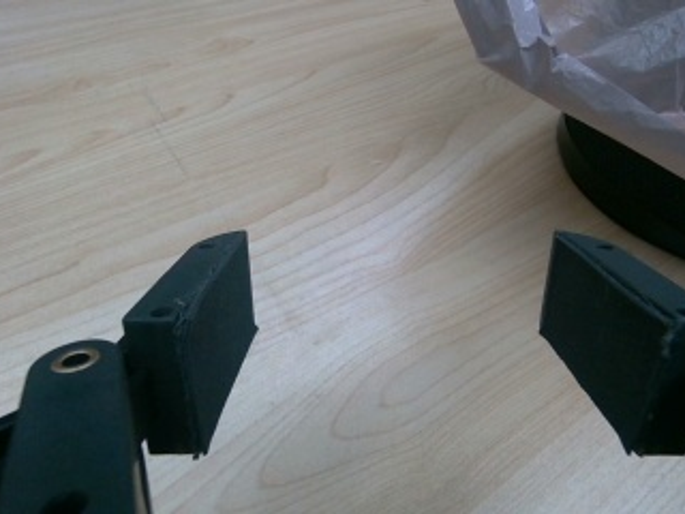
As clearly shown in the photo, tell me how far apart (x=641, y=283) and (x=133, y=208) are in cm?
22.5

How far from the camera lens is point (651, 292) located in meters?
0.076

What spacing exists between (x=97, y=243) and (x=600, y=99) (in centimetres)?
22.1

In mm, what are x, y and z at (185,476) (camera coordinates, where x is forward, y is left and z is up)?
(158, 53, -74)

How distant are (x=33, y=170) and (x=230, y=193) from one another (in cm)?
10.8

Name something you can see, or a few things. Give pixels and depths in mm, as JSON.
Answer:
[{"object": "black bin", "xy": [679, 204], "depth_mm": 219}]

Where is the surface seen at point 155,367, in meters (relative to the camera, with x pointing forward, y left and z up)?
(0.073, 0.029, -0.017)

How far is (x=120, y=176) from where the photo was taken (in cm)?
25.3

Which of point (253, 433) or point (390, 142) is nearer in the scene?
point (253, 433)

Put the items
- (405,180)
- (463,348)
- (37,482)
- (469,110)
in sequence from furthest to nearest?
(469,110), (405,180), (463,348), (37,482)

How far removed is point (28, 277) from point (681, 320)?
236 mm

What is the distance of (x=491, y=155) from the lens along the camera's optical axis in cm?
27.6

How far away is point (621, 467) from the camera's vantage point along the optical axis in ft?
0.533

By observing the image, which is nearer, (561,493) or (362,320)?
(561,493)

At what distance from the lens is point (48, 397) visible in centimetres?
6.2

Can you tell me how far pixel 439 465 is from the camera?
162 millimetres

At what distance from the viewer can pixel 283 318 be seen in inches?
7.84

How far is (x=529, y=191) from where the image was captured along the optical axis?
0.841ft
